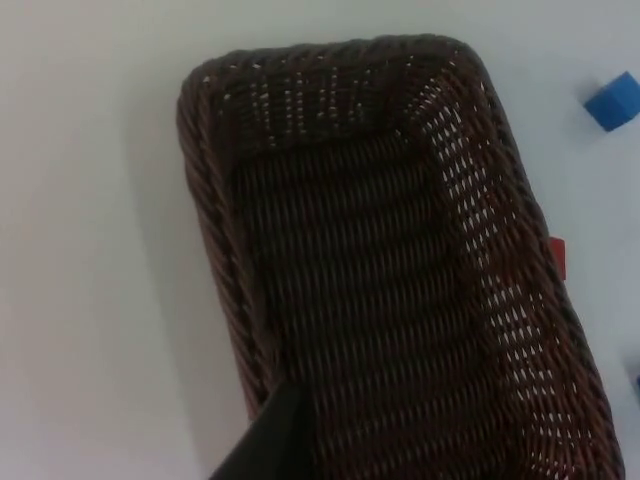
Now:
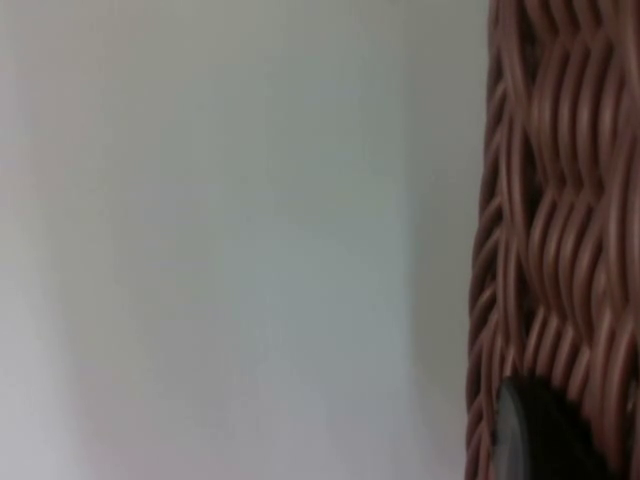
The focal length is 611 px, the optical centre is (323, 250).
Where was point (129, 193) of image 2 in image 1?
[150, 441]
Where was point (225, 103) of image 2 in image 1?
[212, 364]
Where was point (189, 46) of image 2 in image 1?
[184, 332]
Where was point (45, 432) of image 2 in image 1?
out of view
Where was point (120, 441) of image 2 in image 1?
out of view
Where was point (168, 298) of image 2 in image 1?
out of view
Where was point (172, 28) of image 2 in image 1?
[171, 324]
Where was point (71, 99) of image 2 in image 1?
[108, 383]
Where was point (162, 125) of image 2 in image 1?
[169, 388]
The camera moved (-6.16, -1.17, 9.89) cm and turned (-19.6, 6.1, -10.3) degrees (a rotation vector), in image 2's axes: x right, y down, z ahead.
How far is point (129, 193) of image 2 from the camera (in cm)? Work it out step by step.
Same point in image 1: (150, 441)
Lens distortion: small
Without the rotation = (150, 441) rotated by (19.6, -6.1, 10.3) degrees = (72, 191)
Disparity in x = 72 - 129 = -57 px
Pixels from centre = 72 - 323 = -251 px
Depth = (focal length * move right - pixels from centre * move ahead) / disparity = (611 * (-6.16) - (-251) * 9.89) / (-57) = (-3763.76 - (-2482.39)) / (-57) = -1281.37 / (-57) = 22.5 cm
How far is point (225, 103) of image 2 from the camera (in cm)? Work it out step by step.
Same point in image 1: (212, 364)
Lens distortion: small
Without the rotation = (212, 364) rotated by (19.6, -6.1, 10.3) degrees = (143, 126)
Disparity in x = 143 - 225 = -82 px
Pixels from centre = 143 - 323 = -180 px
Depth = (focal length * move right - pixels from centre * move ahead) / disparity = (611 * (-6.16) - (-180) * 9.89) / (-82) = (-3763.76 - (-1780.2)) / (-82) = -1983.56 / (-82) = 24.2 cm
